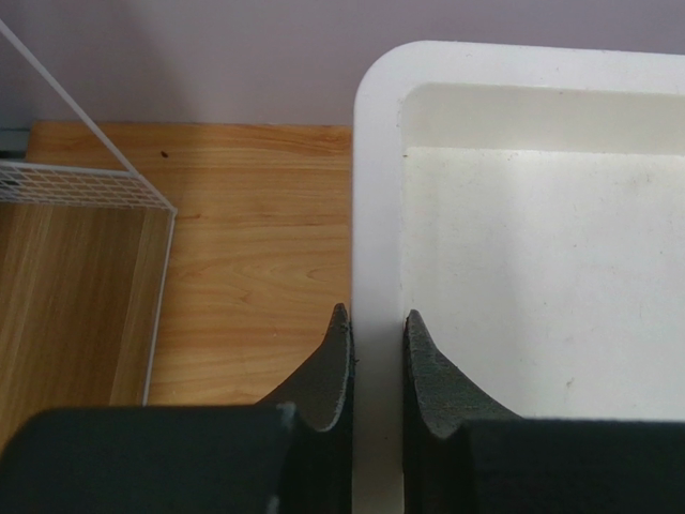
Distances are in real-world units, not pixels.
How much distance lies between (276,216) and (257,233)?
0.90 inches

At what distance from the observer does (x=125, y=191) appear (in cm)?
40.8

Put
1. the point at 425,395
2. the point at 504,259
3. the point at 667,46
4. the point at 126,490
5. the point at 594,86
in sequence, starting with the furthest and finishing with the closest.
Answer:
the point at 667,46
the point at 504,259
the point at 594,86
the point at 425,395
the point at 126,490

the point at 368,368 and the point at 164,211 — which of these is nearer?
the point at 368,368

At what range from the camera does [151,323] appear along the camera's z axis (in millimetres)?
387

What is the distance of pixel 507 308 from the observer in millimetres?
156

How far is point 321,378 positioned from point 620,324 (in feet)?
0.40

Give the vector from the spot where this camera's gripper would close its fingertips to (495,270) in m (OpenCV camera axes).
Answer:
(0.040, -0.015, 0.011)

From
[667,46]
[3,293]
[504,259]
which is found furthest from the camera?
[3,293]

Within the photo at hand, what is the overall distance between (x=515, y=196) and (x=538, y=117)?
0.095ft

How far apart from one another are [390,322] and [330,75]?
1.011 ft

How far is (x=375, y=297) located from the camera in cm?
12.7

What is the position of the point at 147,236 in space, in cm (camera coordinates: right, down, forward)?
(-16.2, -1.7, 40.5)

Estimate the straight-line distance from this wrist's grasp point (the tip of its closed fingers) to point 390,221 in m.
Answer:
0.04

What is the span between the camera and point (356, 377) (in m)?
0.09

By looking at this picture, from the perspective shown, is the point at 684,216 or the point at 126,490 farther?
the point at 684,216

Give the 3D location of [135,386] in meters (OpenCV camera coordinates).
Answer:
(-0.159, 0.100, 0.372)

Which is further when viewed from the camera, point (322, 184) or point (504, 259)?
point (322, 184)

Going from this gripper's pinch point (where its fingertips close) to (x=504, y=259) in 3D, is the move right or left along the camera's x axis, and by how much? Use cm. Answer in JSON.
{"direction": "right", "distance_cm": 4.4}

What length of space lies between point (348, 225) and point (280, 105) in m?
0.12

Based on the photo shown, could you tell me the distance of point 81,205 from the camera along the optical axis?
410mm

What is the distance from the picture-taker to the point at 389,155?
0.14 meters

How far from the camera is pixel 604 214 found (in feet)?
0.53

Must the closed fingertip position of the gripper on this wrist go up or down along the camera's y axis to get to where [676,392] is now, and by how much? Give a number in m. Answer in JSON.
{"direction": "down", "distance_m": 0.027}

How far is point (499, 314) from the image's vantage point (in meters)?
0.16

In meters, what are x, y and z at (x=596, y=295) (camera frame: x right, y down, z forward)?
(0.091, 0.014, 0.156)

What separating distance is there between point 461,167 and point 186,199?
12.55 inches
